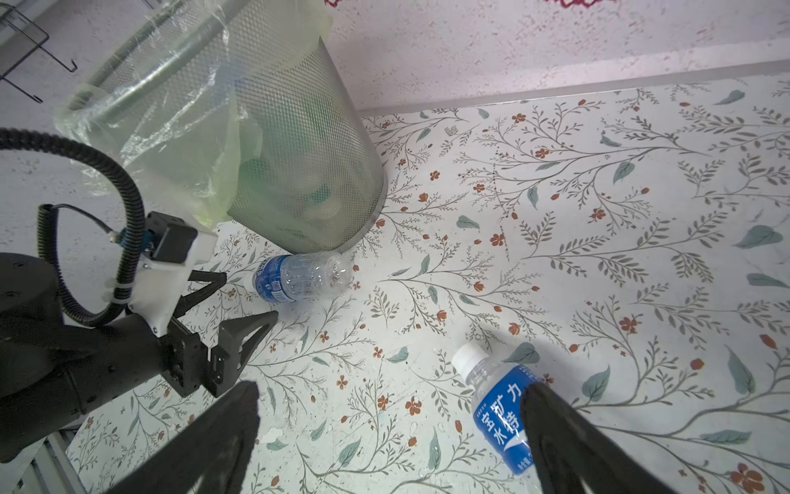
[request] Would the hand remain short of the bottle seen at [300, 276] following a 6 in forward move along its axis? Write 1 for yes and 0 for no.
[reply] 1
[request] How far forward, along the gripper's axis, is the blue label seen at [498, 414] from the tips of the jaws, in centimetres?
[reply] 7.3 cm along the approach axis.
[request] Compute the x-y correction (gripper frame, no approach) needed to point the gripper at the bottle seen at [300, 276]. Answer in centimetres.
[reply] Aligning the claw with the bottle seen at [300, 276] in the gripper's frame takes 12.5 cm to the left and 11.7 cm down.
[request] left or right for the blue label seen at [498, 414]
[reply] Right!
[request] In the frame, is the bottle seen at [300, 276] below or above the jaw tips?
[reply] In the frame, the bottle seen at [300, 276] is above the jaw tips.
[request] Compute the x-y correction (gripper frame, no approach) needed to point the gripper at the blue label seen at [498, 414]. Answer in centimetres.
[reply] The gripper should go 8.0 cm to the right and 11.7 cm down.
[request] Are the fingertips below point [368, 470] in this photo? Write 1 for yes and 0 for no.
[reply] 0.
